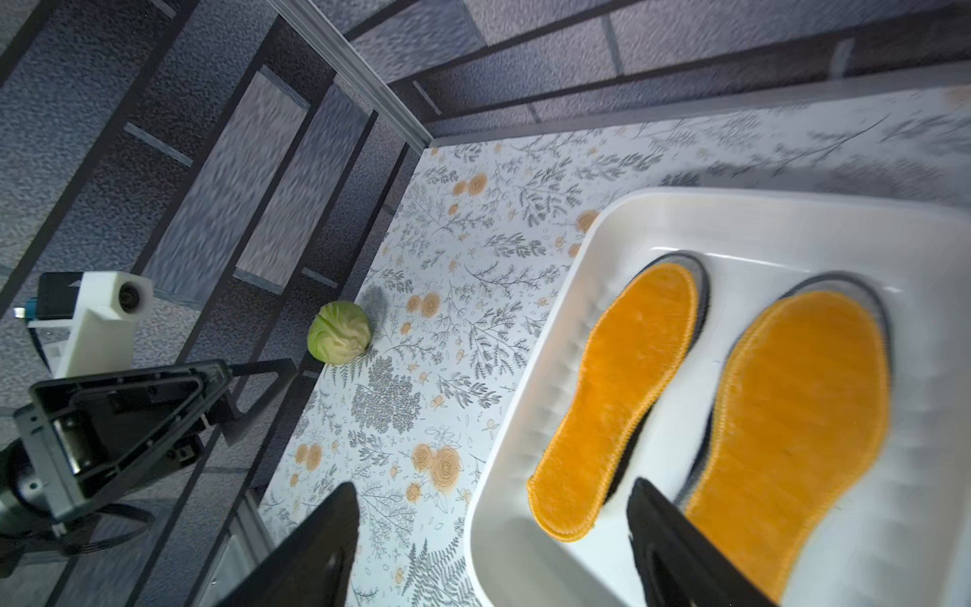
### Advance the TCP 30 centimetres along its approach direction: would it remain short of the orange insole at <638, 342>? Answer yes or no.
No.

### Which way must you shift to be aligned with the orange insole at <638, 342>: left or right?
right

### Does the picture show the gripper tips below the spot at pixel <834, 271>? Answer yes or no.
Yes.

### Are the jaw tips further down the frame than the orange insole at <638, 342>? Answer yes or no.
Yes.

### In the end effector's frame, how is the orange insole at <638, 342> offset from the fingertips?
Right 12.6 centimetres; down 6.9 centimetres; forward 18.7 centimetres.

